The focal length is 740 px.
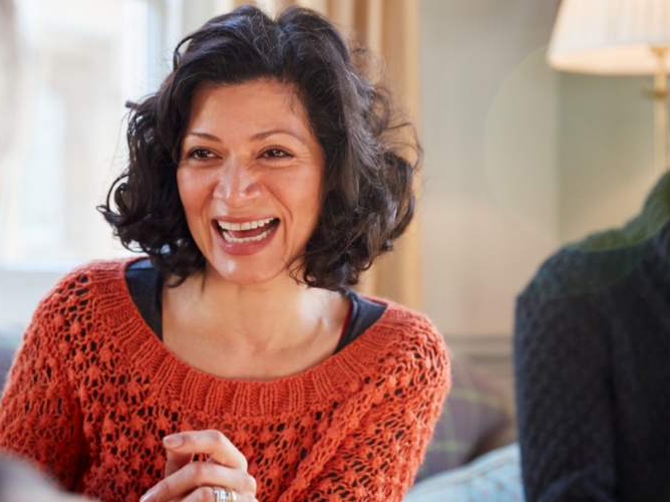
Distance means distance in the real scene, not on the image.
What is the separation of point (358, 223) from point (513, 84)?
2.49 feet

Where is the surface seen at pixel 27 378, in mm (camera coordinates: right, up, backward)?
(-361, -150, -852)

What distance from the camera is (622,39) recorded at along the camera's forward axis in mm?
1206

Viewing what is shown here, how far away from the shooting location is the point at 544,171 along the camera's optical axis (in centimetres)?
156

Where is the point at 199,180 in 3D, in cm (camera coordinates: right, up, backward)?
(-15, 8, -82)

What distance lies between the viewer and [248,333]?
91 cm

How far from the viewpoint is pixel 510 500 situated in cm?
121

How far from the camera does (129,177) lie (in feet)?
3.04

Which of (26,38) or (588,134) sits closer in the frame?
(26,38)

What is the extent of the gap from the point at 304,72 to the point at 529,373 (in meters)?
0.47

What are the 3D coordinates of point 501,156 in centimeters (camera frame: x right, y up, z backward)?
(35, 20, -159)

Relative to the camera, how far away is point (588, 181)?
57.4 inches

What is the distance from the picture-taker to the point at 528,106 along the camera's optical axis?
1.55m

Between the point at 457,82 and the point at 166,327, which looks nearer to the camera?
the point at 166,327

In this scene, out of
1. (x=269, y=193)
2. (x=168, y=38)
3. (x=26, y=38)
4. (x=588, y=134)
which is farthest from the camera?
(x=588, y=134)

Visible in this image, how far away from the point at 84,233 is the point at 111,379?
402 mm

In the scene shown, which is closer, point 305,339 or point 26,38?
point 26,38

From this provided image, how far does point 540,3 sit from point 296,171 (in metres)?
0.79

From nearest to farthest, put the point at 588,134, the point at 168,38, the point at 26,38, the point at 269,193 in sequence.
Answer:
the point at 26,38 → the point at 269,193 → the point at 168,38 → the point at 588,134

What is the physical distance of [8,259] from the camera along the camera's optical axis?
28.5 inches

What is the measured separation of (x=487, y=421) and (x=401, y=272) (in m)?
0.34

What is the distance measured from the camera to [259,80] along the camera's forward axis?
82cm

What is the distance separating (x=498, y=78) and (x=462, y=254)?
0.38 metres
